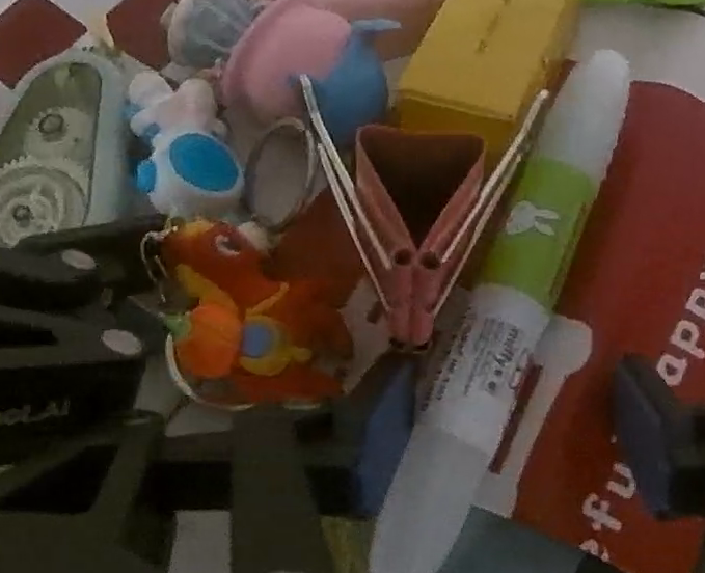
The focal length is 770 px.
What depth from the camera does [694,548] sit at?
146 millimetres

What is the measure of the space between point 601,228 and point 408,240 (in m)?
0.058

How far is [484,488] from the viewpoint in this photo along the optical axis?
0.154 meters

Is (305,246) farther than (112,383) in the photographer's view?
Yes

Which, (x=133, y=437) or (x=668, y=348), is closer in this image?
(x=133, y=437)

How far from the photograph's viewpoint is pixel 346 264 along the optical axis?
7.48 inches

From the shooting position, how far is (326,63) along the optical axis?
0.189 meters

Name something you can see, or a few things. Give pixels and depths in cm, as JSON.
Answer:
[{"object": "pink clip", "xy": [421, 210], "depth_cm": 16.2}, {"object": "yellow box", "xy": [493, 33], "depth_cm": 18.6}, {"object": "white-and-green glue stick", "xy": [504, 303], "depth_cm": 16.2}]

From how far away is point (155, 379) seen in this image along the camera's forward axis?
0.583ft

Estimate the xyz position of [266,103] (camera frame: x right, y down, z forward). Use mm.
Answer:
(-23, -46, 192)

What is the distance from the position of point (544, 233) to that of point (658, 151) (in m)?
0.054

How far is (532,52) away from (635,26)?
0.211 ft

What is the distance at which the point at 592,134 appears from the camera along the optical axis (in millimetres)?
180

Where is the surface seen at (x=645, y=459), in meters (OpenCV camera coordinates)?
(0.042, 0.027, 0.107)

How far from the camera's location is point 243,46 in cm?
19.6

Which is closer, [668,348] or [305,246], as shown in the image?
[668,348]

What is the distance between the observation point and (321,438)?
10.1cm

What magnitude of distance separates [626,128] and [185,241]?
121mm
